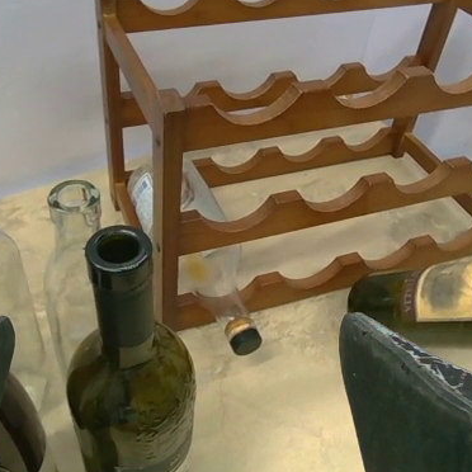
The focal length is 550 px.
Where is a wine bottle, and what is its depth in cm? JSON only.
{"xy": [132, 368], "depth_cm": 28.3}
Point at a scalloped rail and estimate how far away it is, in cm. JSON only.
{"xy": [286, 213], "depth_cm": 49.5}
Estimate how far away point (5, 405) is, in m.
0.310
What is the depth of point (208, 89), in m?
0.618
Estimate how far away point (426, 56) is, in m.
0.699
